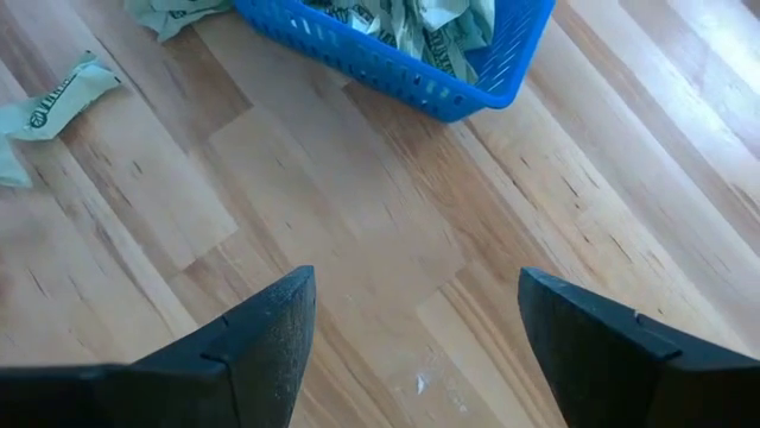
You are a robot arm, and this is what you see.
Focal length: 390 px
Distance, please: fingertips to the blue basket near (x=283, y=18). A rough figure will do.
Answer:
Roughly 14 cm
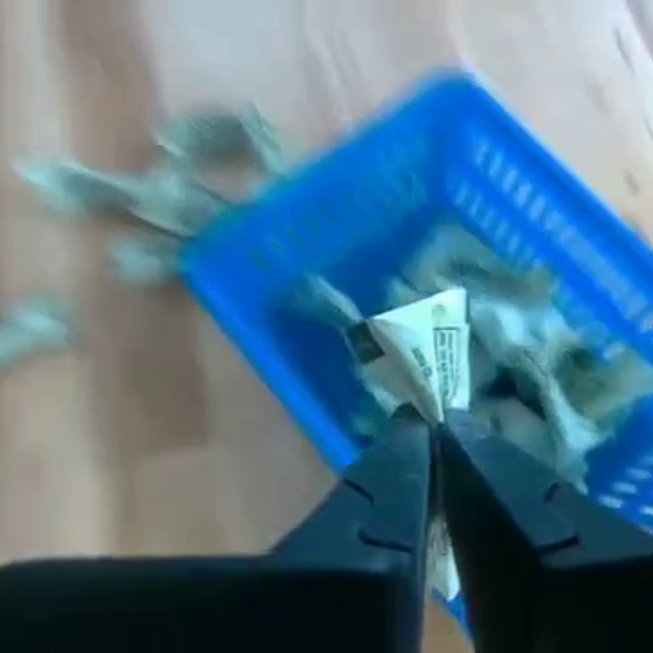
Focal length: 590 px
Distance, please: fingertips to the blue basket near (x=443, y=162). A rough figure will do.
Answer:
Roughly 14 cm
